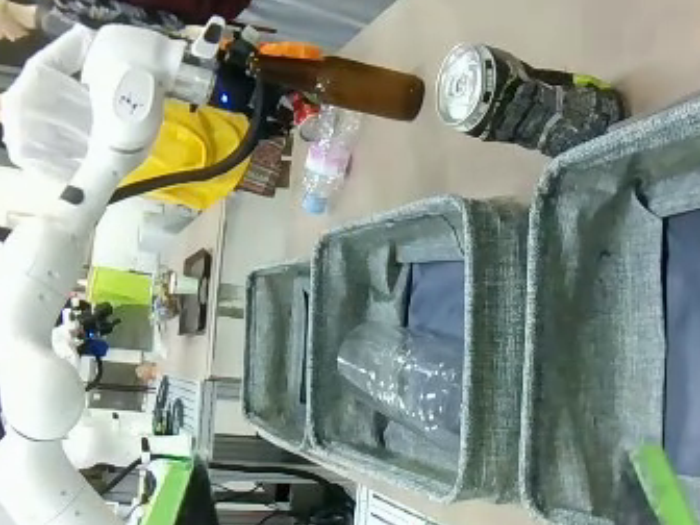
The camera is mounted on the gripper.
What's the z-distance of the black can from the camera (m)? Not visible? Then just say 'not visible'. 0.45 meters
